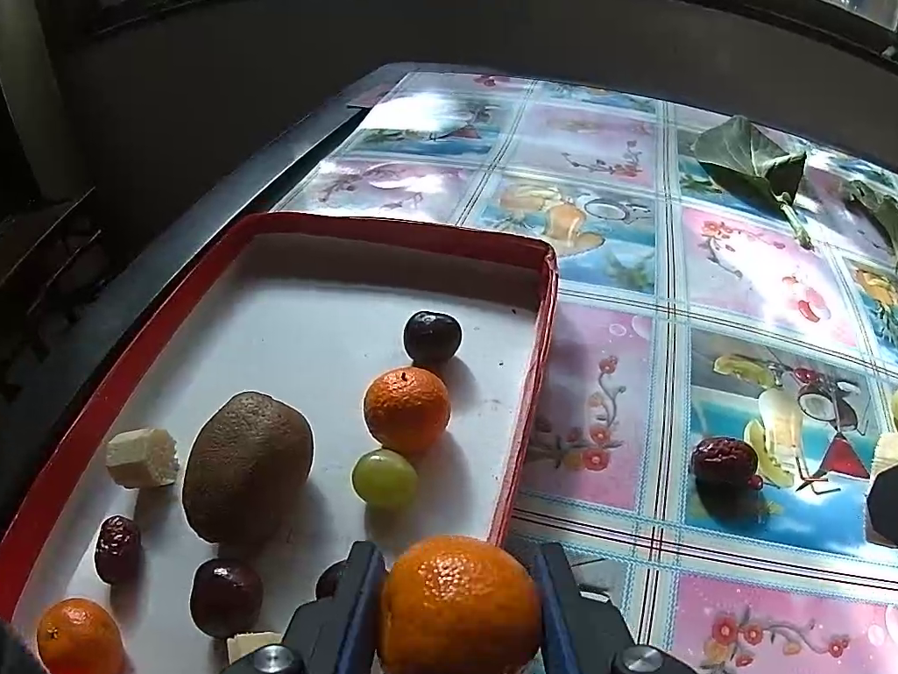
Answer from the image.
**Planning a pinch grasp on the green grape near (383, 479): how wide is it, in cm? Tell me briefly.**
Width-wise, the green grape near (383, 479) comes in at 2.5 cm.

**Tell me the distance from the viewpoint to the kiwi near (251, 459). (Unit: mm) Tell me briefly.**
The camera sees the kiwi near (251, 459) at a depth of 184 mm.

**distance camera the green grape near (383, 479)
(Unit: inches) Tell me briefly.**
The estimated depth of the green grape near (383, 479) from the camera is 7.9 in.

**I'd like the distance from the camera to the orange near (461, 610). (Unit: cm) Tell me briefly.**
The distance from the camera to the orange near (461, 610) is 9.3 cm.

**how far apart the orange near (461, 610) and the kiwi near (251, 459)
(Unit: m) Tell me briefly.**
The kiwi near (251, 459) lies at a distance from the orange near (461, 610) of about 0.119 m.

